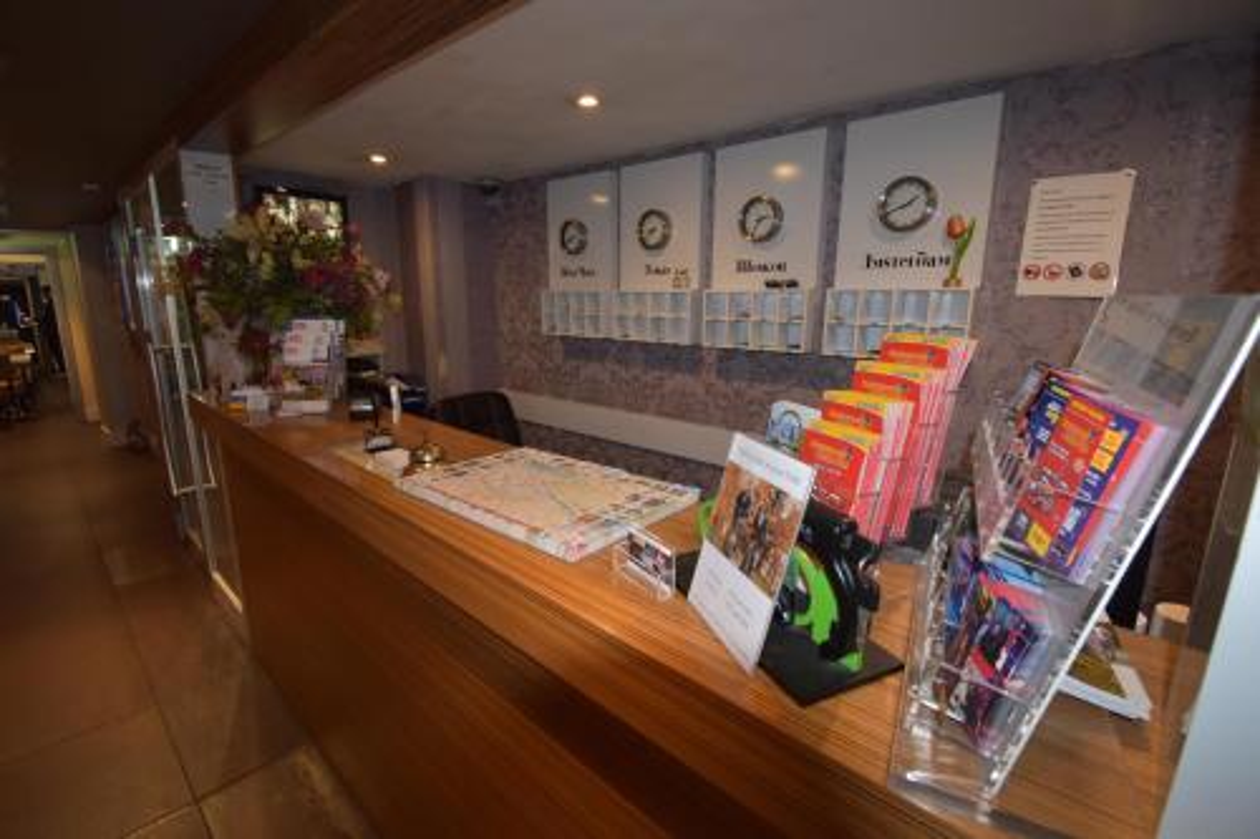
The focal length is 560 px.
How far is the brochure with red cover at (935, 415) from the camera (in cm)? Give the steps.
Edges: (966, 336), (917, 504)
Actual span ~ 26.8 cm
Span in the image = sqrt((966 - 917)**2 + (504 - 336)**2) = 175 px
Distance from the camera = focal length * actual span / span in the image = 560 * 26.8 / 175 = 85.8 cm
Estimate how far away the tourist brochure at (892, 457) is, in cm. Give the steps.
Edges: (869, 389), (869, 535)
Actual span ~ 19.5 cm
Span in the image = 535 - 389 = 146 px
Distance from the camera = focal length * actual span / span in the image = 560 * 19.5 / 146 = 74.8 cm
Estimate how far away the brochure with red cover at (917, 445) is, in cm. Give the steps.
Edges: (865, 360), (903, 536)
Actual span ~ 26.2 cm
Span in the image = sqrt((903 - 865)**2 + (536 - 360)**2) = 180 px
Distance from the camera = focal length * actual span / span in the image = 560 * 26.2 / 180 = 81.5 cm
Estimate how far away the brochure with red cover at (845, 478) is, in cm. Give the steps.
Edges: (867, 432), (868, 536)
Actual span ~ 13.5 cm
Span in the image = sqrt((868 - 867)**2 + (536 - 432)**2) = 104 px
Distance from the camera = focal length * actual span / span in the image = 560 * 13.5 / 104 = 72.7 cm
